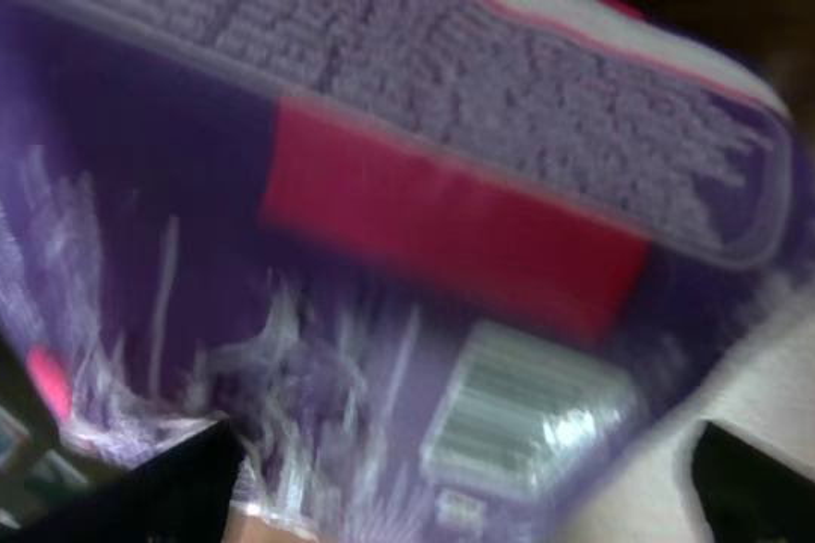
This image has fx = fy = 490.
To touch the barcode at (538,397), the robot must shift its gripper 12 mm to the right, 25 mm up and 15 mm back.
